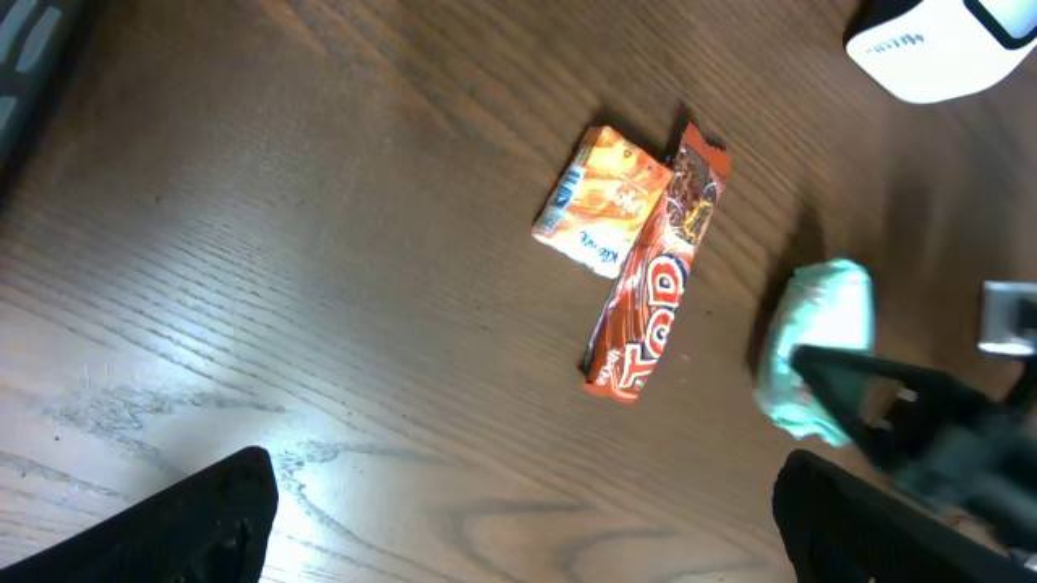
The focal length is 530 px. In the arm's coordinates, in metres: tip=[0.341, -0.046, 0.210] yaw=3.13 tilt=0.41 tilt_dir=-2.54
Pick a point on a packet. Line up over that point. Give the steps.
Packet: pixel (627, 340)
Where the gripper would land: (389, 270)
Gap right in the picture ≈ 0.141 m
Gap up in the picture ≈ -0.048 m
Picture right, in the arm's axes = (cos(yaw), sin(yaw)) = (cos(3.13), sin(3.13)) = (-1.000, 0.012)
Picture up, in the arm's axes = (-sin(yaw), cos(yaw)) = (-0.012, -1.000)
Move = gap right · picture right + gap up · picture up = 0.141 · (-1.000, 0.012) + (-0.048) · (-0.012, -1.000) = (-0.140, 0.050) m
New position = tip + move = (0.341, -0.046) + (-0.140, 0.050) = (0.201, 0.004) m
Distance to move = √((-0.140)² + 0.050²) = 0.149 m
Lined up already (within 0.02 m)? 0.149 ≥ 0.02, so no
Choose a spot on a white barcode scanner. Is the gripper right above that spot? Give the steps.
White barcode scanner: pixel (937, 47)
Where the gripper would land: (389, 270)
Gap right in the picture ≈ 0.327 m
Gap up in the picture ≈ 0.132 m
Picture right, in the arm's axes = (cos(yaw), sin(yaw)) = (cos(3.13), sin(3.13)) = (-1.000, 0.012)
Picture up, in the arm's axes = (-sin(yaw), cos(yaw)) = (-0.012, -1.000)
Move = gap right · picture right + gap up · picture up = 0.327 · (-1.000, 0.012) + 0.132 · (-0.012, -1.000) = (-0.329, -0.128) m
New position = tip + move = (0.341, -0.046) + (-0.329, -0.128) = (0.012, -0.174) m
Distance to move = √((-0.329)² + (-0.128)²) = 0.353 m
Lined up (within 0.02 m)? 0.353 ≥ 0.02, so no
